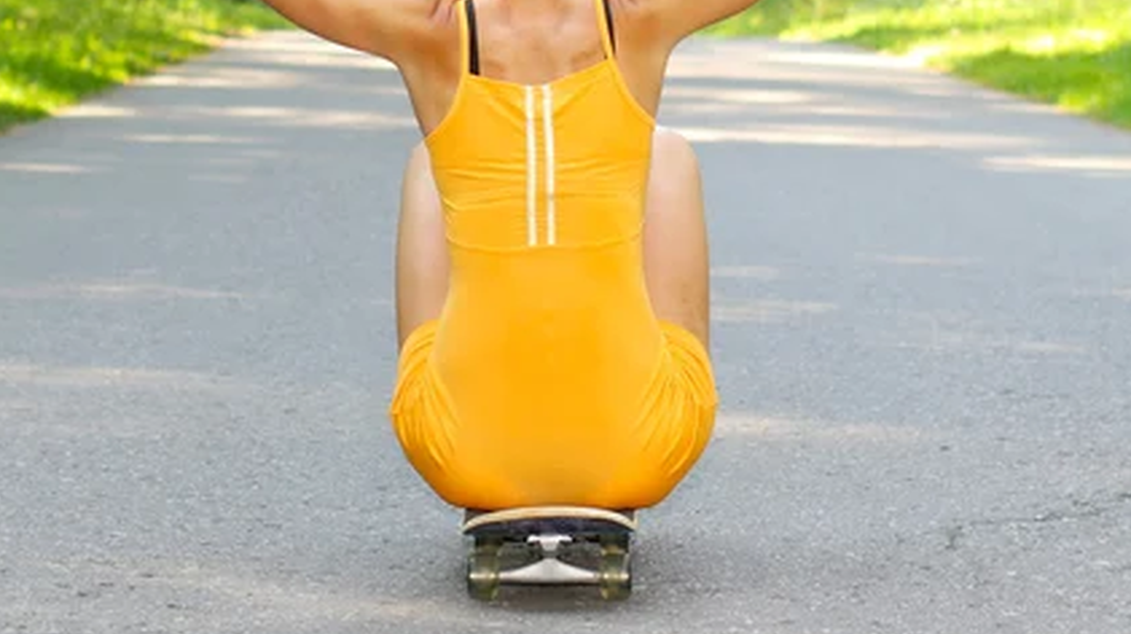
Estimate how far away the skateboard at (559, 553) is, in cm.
574.6
